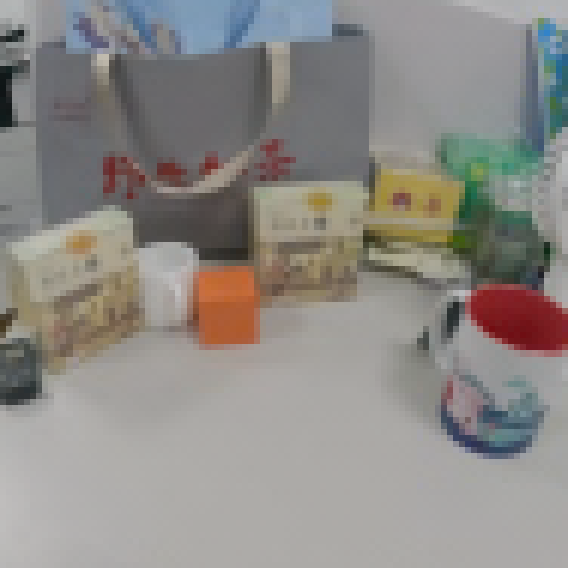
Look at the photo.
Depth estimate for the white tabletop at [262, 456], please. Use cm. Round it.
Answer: It's roughly 35 cm from the lens.
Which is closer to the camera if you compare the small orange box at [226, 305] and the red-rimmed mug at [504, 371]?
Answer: The red-rimmed mug.
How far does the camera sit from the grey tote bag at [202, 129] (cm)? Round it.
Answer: I'd estimate 45 cm.
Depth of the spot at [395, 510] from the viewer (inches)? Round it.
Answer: That's 12 in.
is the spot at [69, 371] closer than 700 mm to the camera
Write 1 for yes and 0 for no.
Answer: 1
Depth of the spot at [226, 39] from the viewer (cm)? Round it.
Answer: 49 cm from the camera.
